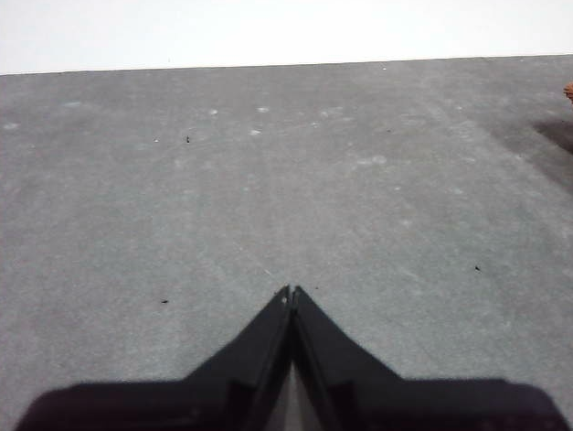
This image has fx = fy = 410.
Prompt: Depth of the surface at 26,345 from the viewer? Reply in plain English.
Response: I'd say 0.238 m.

Prompt: What is the distance between the camera and the surface at 31,26? Reply in plain English.
Response: It's about 0.598 m away.

Prompt: The surface at 447,356 and the surface at 152,116: which one is nearer to the camera? Reply in plain English.
Response: Looks like the surface at 447,356.

Prompt: Let me know the depth of the surface at 61,106. Reply in plain English.
Response: 0.528 m, roughly.

